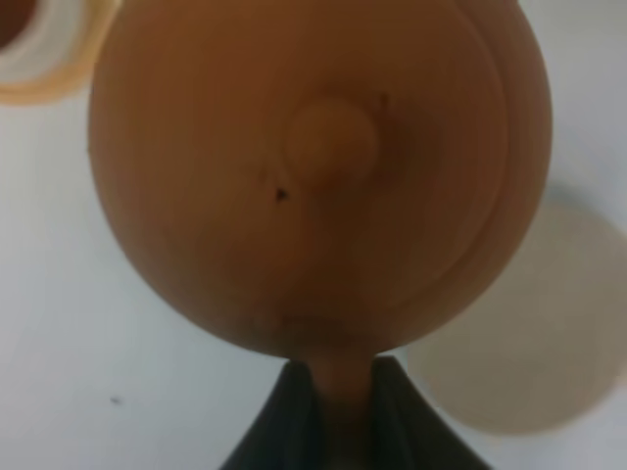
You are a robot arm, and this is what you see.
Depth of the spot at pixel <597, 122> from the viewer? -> Approximately 26.2 cm.
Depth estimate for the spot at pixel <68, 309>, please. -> It's roughly 25.0 cm from the lens.
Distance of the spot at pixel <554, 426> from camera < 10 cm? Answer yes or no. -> no
